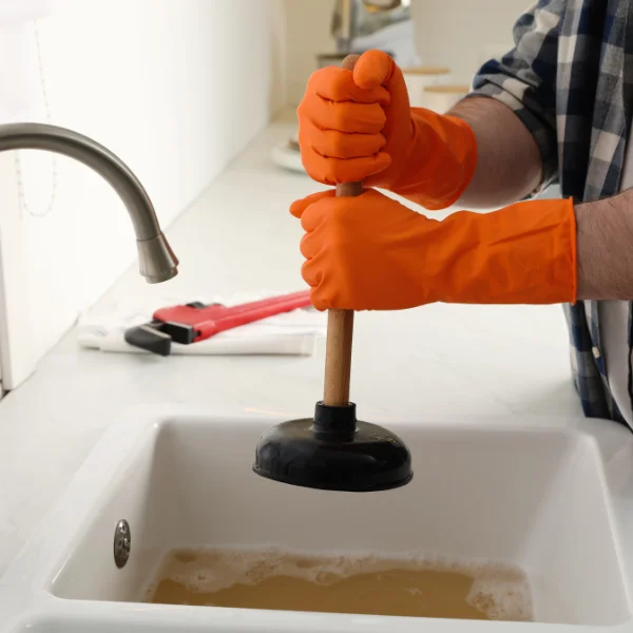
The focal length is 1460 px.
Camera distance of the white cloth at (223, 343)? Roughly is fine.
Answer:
1.7 m from the camera.
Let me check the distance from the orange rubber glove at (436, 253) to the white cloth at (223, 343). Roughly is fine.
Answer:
Close to 0.4 m.
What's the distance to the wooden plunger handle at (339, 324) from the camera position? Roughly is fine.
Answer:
1.3 m.
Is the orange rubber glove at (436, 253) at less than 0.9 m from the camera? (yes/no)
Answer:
no
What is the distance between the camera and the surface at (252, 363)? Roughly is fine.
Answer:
The depth is 1.7 m.
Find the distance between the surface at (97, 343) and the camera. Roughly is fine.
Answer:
That's 1.7 m.
